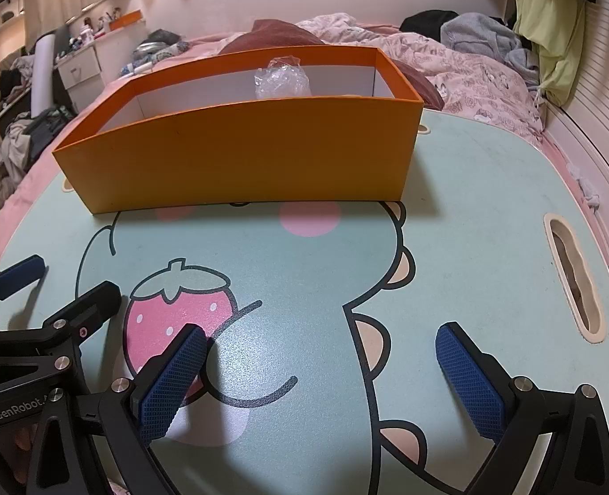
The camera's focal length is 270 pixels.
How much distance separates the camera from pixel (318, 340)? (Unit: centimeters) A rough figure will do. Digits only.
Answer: 11
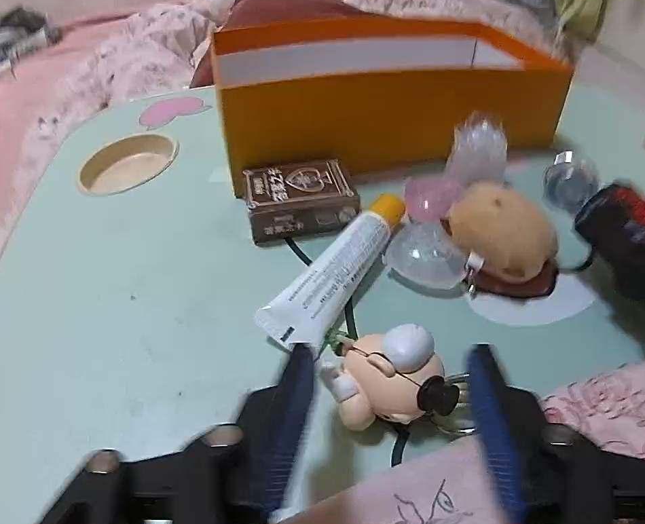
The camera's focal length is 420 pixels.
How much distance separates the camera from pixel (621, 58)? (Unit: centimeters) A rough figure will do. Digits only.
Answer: 73
